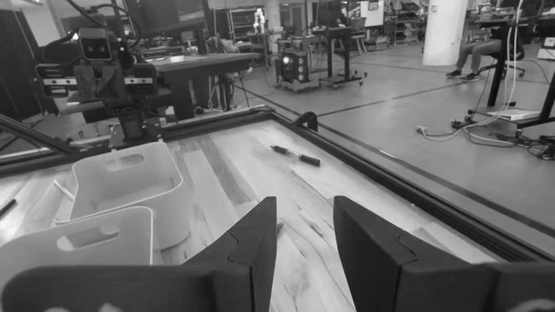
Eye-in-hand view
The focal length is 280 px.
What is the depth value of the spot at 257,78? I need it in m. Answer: 5.668
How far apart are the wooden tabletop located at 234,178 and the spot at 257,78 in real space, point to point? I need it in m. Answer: 5.418
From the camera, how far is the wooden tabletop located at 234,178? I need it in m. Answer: 0.517
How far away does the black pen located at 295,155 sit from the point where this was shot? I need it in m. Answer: 0.579
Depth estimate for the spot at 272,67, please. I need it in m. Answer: 5.917
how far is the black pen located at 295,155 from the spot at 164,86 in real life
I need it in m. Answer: 0.729
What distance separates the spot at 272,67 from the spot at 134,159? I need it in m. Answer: 5.754
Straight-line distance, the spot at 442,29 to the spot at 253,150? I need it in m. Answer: 5.647
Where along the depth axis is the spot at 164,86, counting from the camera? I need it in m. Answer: 1.067
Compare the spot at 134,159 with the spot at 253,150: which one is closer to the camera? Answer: spot at 134,159
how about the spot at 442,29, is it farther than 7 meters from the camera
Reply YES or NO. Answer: NO
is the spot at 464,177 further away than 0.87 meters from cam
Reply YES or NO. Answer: YES
